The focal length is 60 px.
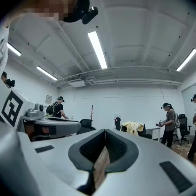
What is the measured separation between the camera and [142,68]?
2.045 m

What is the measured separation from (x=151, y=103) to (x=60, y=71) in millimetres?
5069

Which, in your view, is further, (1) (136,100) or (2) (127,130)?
(1) (136,100)

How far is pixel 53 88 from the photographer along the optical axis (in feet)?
12.335

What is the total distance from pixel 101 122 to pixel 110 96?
1294 millimetres

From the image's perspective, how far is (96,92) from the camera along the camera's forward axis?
10.017 ft

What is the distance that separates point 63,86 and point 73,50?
282.9 cm

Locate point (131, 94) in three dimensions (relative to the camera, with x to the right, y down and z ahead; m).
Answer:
(1.581, -0.178, 2.420)

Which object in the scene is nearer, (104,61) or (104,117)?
(104,61)

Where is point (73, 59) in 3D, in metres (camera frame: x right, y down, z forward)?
(-1.060, -1.563, 2.114)

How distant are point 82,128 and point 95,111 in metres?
1.688

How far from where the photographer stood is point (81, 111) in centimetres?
300.9

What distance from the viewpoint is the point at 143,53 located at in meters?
1.566

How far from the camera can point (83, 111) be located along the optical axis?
2.979m

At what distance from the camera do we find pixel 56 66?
8.505 feet

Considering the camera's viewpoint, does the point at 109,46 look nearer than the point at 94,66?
Yes

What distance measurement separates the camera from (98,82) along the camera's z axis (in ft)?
8.698
